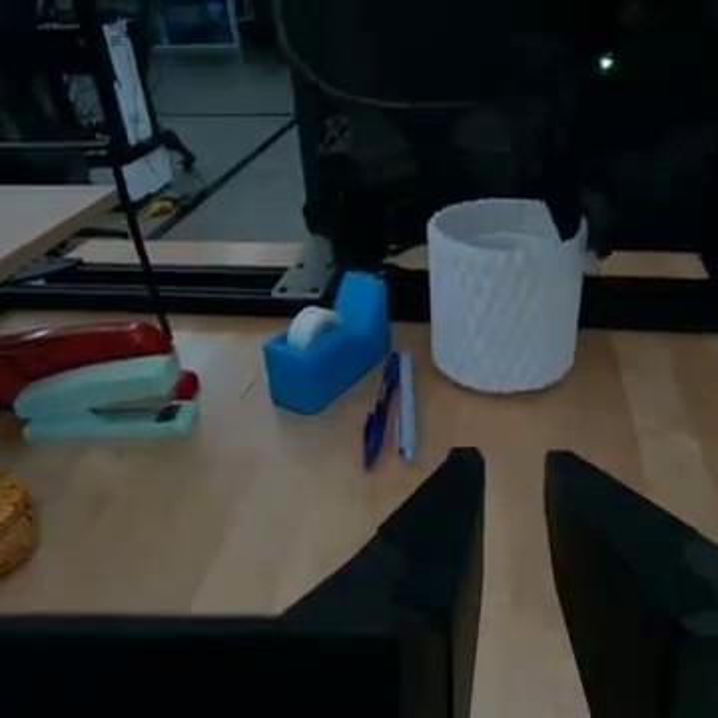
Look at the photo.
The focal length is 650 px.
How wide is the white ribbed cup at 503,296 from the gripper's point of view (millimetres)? roughly 115 millimetres
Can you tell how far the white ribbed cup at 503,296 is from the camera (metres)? roughly 0.458 metres
